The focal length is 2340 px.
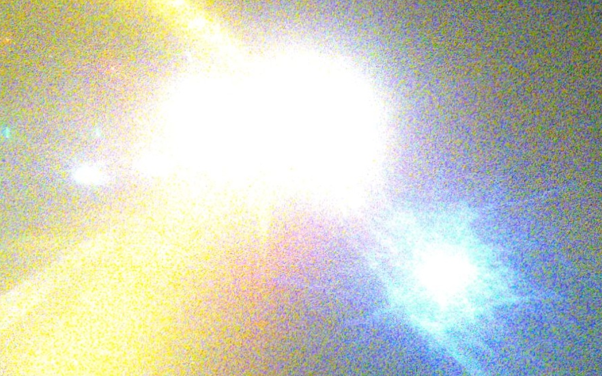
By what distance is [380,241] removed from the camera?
1280 inches

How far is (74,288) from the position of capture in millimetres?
22133

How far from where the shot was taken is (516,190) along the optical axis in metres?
30.4

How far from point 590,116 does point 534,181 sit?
4726 mm

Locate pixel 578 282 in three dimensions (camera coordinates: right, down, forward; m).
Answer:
(2.55, 0.86, 21.65)

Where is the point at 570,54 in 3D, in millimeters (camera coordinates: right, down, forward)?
(2865, -1404, 24931)

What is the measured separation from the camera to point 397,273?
25.3 meters

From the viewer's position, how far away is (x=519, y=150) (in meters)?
30.4

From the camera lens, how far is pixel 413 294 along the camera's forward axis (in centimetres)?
2203

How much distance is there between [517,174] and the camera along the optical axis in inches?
1191

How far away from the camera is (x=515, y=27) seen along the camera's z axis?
3030cm

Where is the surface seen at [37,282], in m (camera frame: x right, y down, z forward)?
(-2.56, 0.92, 22.69)

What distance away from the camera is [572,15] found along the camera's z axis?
80.8ft
